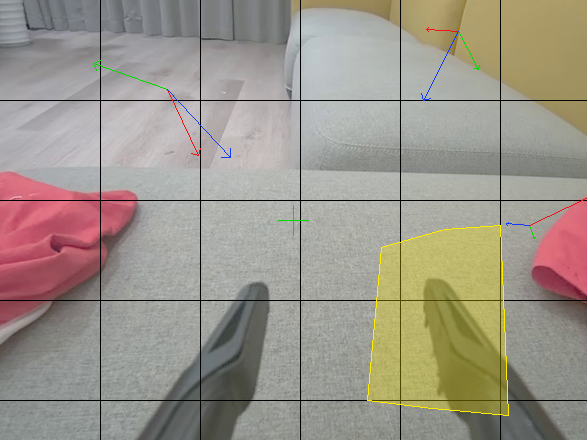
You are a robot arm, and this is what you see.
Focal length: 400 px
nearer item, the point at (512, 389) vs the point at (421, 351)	The point at (512, 389)
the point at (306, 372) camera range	20.9 cm
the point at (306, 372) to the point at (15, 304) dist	16.1 cm
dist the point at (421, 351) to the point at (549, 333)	8.7 cm
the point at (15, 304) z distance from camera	22.8 cm
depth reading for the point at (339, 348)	22.1 cm
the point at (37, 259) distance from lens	23.0 cm
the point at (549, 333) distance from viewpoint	22.6 cm
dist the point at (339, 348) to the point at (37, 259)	17.1 cm
